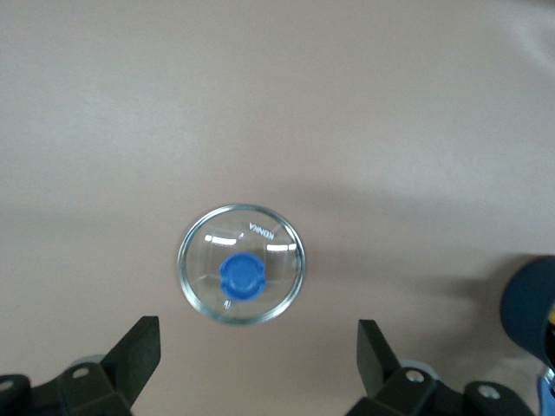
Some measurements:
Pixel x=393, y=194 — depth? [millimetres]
479 millimetres
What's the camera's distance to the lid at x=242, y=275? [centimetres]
41.7 centimetres
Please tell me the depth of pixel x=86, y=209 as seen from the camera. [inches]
17.2 inches
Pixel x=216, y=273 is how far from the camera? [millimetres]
466 millimetres
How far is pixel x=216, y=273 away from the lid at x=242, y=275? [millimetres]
65 millimetres
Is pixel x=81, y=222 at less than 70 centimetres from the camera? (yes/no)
yes
